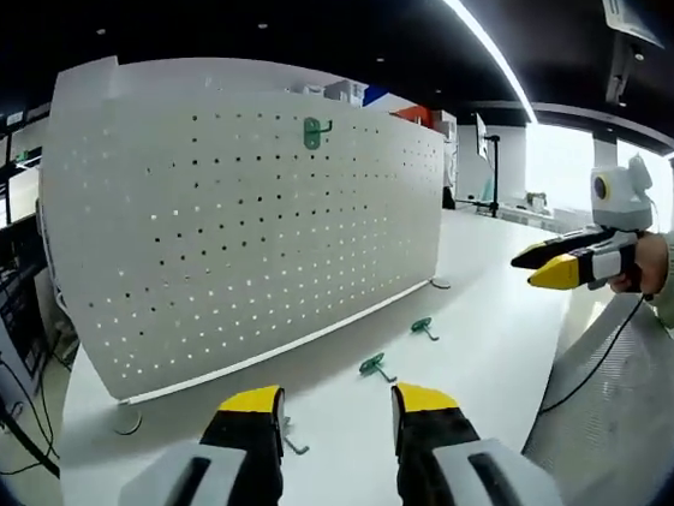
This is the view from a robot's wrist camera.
pixel x=236, y=287 z distance from camera (m):
0.298
pixel x=500, y=370 observed depth (m):
0.293
farther one between pixel x=237, y=83 and the white table located at x=476, y=335:
pixel x=237, y=83
the small grey hook located at x=297, y=450 depth (m):
0.201
measured distance pixel x=500, y=370 to the white pegboard located at x=248, y=215 (m):
0.413
pixel x=237, y=83 ↔ the small grey hook located at x=297, y=450 distance (m):
3.174
the white pegboard located at x=248, y=215 depth value (m):
0.289
depth at pixel x=347, y=293 (m):
0.431
